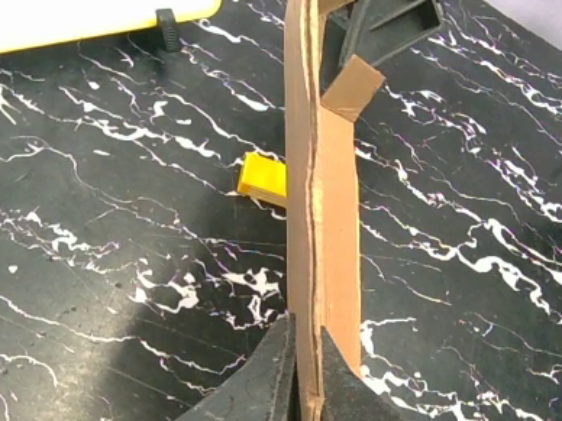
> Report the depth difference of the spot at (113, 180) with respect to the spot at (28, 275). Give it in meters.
0.054 m
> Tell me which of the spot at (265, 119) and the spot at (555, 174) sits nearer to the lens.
the spot at (265, 119)
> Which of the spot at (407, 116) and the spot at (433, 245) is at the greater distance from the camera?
the spot at (407, 116)
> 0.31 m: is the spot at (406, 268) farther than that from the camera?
yes
